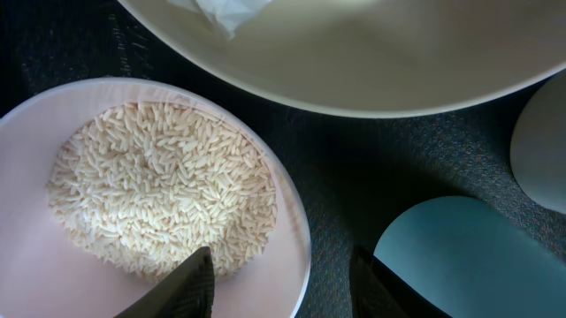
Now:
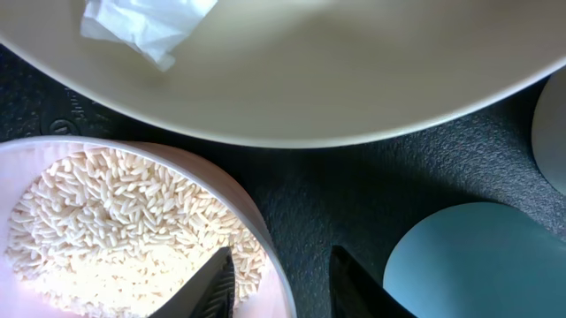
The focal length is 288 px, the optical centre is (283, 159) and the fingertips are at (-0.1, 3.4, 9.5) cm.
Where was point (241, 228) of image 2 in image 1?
[259, 192]
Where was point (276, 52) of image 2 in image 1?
[315, 41]
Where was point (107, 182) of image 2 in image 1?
[152, 133]
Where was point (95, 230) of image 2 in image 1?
[134, 175]
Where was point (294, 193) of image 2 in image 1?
[308, 168]
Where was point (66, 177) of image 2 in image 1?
[116, 124]
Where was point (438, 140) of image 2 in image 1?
[435, 138]
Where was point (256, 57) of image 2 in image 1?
[299, 43]
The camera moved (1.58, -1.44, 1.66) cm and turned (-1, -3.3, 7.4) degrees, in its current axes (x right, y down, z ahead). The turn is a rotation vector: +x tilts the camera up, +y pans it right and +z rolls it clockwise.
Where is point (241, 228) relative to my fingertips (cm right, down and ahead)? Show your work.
Match in image 1: (259, 192)
Lens distortion: small
Without the rotation = (259, 192) rotated by (1, 3.3, -7.4) degrees = (280, 189)
Parallax in x = 280 − 241 = 39 px
Pixels from centre = 280 − 283 = -3 px
Depth = (focal length × move right − pixels from centre × move ahead) / parallax = (288 × 1.58 − (-3) × 1.66) / 39 = (455.04 − (-4.98)) / 39 = 460.02 / 39 = 11.8 cm
Right of the camera = (x − centre x) × depth / focal length = (241 − 283) × 11.8 / 288 = -1.7 cm
Down from the camera = (y − centre y) × depth / focal length = (228 − 159) × 11.8 / 288 = 2.8 cm
From the fingertips = (right, down, depth) − fingertips = (-1.7, 2.8, 11.8) − (-0.1, 3.4, 9.5) = (-1.6, -0.6, 2.3) cm
Between the fingers? no
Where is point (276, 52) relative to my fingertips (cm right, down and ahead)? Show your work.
Match in image 1: (315, 41)
Lens distortion: small
Without the rotation = (315, 41) rotated by (1, 3.3, -7.4) degrees = (316, 30)
Parallax in x = 316 − 276 = 40 px
Pixels from centre = 316 − 283 = 33 px
Depth = (focal length × move right − pixels from centre × move ahead) / parallax = (288 × 1.58 − 33 × 1.66) / 40 = (455.04 − 54.78) / 40 = 400.26 / 40 = 10.0 cm
Right of the camera = (x − centre x) × depth / focal length = (276 − 283) × 10.0 / 288 = -0.2 cm
Down from the camera = (y − centre y) × depth / focal length = (52 − 159) × 10.0 / 288 = -3.7 cm
From the fingertips = (right, down, depth) − fingertips = (-0.2, -3.7, 10.0) − (-0.1, 3.4, 9.5) = (-0.1, -7.1, 0.5) cm
Between the fingers? no
